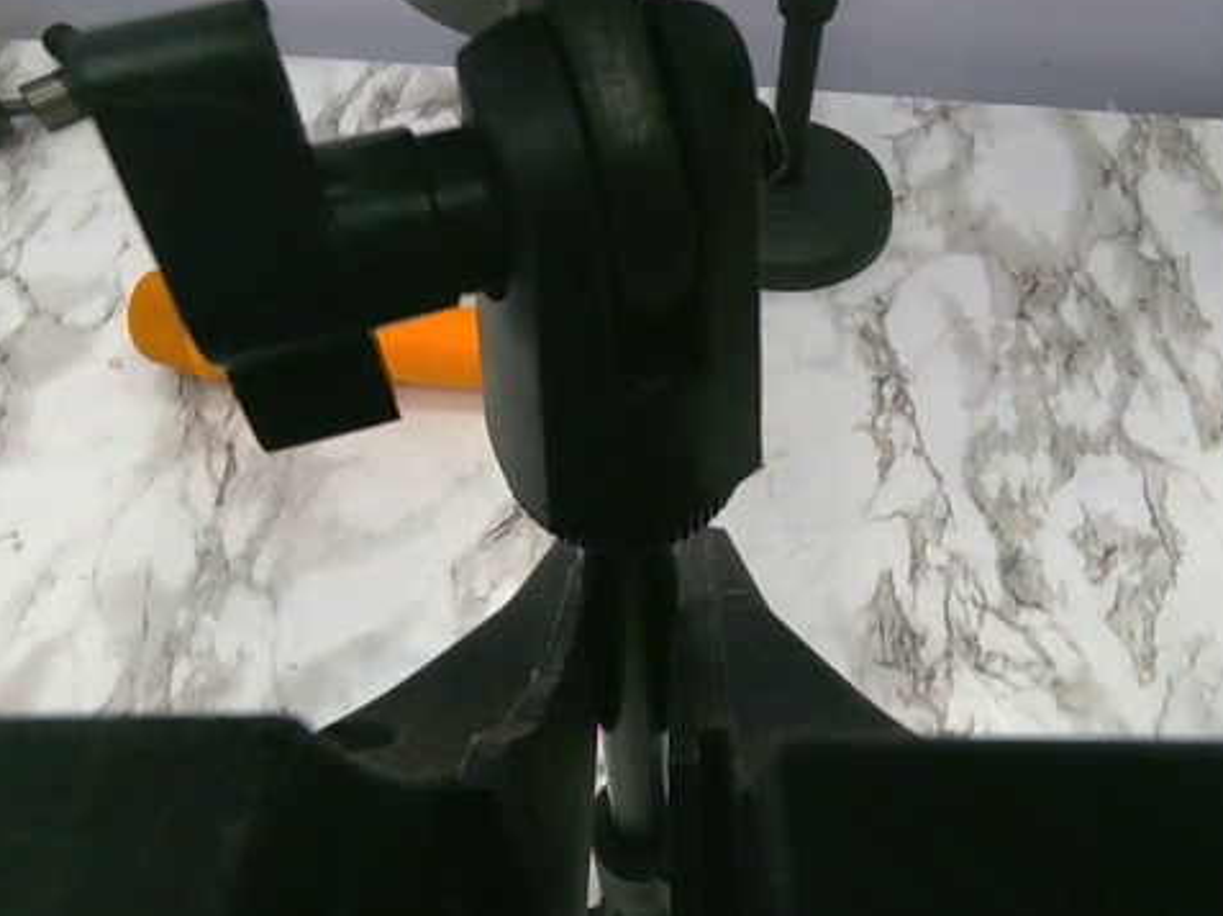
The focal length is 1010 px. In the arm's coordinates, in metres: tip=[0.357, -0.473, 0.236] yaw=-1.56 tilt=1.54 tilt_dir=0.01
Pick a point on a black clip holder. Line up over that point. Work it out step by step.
Black clip holder: at (611, 237)
Going straight down, the gripper lands at: (651, 554)
Offset right in the image ~ 0.000 m
Offset up in the image ~ -0.018 m (as if seen from straight overhead; perspective puts the point's pixel above the landing spot)
Image right, in the arm's axes = (cos(yaw), sin(yaw)) = (cos(-1.56), sin(-1.56)) = (0.011, -1.000)
Image up, in the arm's axes = (-sin(yaw), cos(yaw)) = (1.000, 0.011)
Move = offset right * image right + offset up * image up = 0.000 * (0.011, -1.000) + (-0.018) * (1.000, 0.011) = (-0.018, 0.000) m
New position = tip + move = (0.357, -0.473) + (-0.018, 0.000) = (0.339, -0.473) m
Length of the move = sqrt((-0.018)**2 + 0.000**2) = 0.018 m
Lined up already (within 0.02 m)? 0.018 < 0.02, so yes
